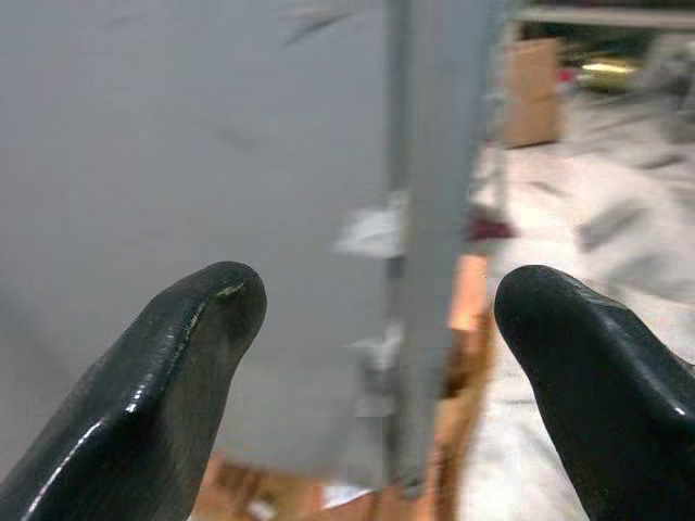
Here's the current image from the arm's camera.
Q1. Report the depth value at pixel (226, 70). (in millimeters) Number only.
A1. 231

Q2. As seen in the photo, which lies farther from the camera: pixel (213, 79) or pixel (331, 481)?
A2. pixel (331, 481)

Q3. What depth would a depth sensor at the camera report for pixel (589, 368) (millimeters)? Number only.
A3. 71

